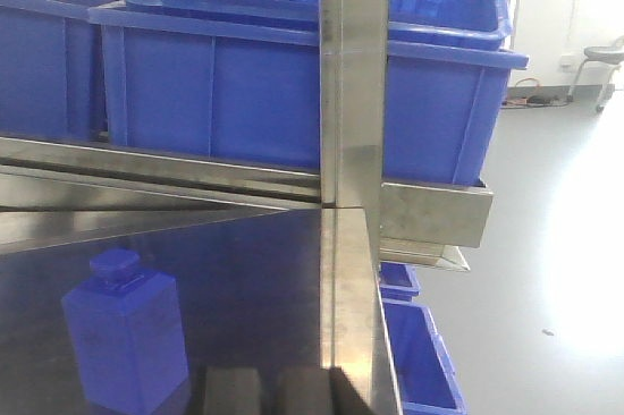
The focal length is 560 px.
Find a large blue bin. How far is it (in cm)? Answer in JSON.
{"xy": [423, 394], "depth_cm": 114.8}
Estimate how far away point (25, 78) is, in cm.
68.6
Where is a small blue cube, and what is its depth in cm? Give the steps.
Location: (124, 312)
Edges: (73, 342), (181, 324)
Apparent span = sqrt((181 - 73)^2 + (342 - 324)^2) = 109 px
Actual span ≈ 5.9 cm
Depth = focal length * actual span / apparent span = 560 * 5.9 / 109 = 30.3 cm
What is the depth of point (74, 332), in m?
0.31
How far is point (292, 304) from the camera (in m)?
0.42
